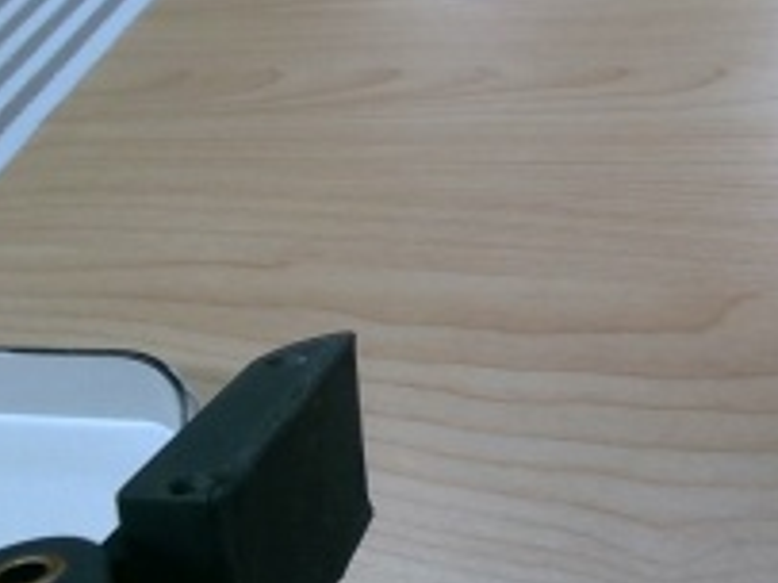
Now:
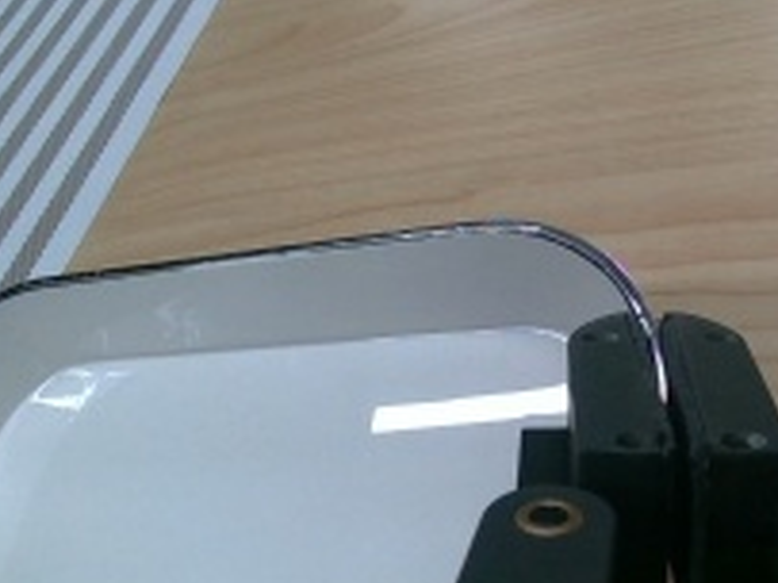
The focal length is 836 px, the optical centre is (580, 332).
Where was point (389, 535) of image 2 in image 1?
hidden
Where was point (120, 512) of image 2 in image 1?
out of view
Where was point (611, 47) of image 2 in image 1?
[441, 149]
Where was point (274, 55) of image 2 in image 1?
[157, 96]
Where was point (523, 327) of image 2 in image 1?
hidden
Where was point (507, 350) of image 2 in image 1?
hidden
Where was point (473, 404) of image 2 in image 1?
hidden
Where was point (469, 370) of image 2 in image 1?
hidden
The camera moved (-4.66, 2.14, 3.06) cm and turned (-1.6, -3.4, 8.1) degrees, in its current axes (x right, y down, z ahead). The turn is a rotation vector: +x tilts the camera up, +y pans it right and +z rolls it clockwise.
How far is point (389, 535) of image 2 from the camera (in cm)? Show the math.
In image 1: hidden, so can't triangulate
Depth ≈ 16.4 cm
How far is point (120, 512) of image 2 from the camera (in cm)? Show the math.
In image 1: out of view, so can't triangulate
Depth ≈ 18.5 cm
